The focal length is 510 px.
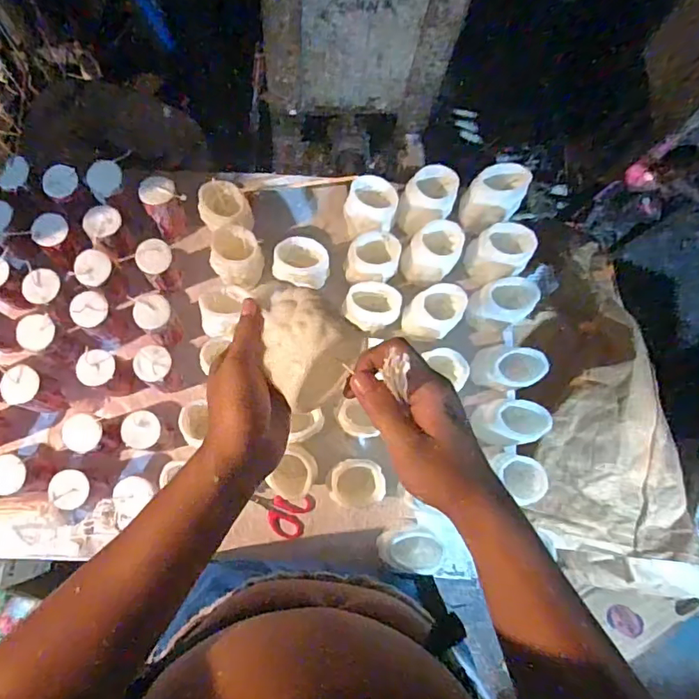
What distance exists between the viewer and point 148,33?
115.8cm

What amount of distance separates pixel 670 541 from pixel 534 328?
408mm

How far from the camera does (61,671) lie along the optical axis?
0.961 ft

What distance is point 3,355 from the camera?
27.74 inches

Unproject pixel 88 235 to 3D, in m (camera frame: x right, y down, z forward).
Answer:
(-0.373, -0.160, 0.696)

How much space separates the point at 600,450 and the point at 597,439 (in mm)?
19

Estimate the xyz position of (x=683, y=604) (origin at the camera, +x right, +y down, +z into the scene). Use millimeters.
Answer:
(659, 513, 1061)

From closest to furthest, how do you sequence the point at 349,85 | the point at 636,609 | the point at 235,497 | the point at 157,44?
1. the point at 235,497
2. the point at 349,85
3. the point at 636,609
4. the point at 157,44

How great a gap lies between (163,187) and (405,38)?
1.236 ft

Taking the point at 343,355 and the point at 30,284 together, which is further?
the point at 30,284

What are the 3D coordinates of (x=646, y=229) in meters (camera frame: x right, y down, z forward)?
(0.661, -0.264, 1.252)

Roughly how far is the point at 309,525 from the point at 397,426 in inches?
16.15

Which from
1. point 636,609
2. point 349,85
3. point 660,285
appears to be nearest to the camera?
point 349,85

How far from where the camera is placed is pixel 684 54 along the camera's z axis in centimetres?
92.5

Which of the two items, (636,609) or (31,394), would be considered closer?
(31,394)

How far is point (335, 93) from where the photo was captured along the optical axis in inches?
30.91

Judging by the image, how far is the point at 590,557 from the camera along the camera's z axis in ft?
3.365

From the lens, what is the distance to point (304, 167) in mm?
854

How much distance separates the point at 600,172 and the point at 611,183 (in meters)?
0.040

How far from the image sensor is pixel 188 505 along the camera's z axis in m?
0.353

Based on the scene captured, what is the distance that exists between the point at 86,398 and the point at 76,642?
0.463 metres

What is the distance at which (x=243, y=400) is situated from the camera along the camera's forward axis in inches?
14.75

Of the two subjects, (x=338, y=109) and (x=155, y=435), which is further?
(x=338, y=109)
